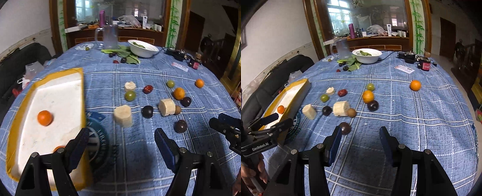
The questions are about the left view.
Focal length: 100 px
1. Which one's nearer, the spot at pixel (93, 34) or the orange kumquat at (45, 118)?
[A] the spot at pixel (93, 34)
[B] the orange kumquat at (45, 118)
B
2. Compute the depth of the spot at pixel (44, 52) in camera coordinates.
[A] 927mm
[B] 1764mm
A
3. Distance of the spot at pixel (178, 150) from the lens?
[A] 65mm
[B] 45mm
[C] 135mm
[D] 94mm
A
4. Okay, how far behind the spot at pixel (110, 150) does the spot at pixel (113, 102) sit?
[A] 136mm
[B] 82mm
B
5. The spot at pixel (44, 52) and the orange kumquat at (45, 118): distance?
[A] 2646mm
[B] 1834mm
[C] 3817mm
[D] 1271mm
D
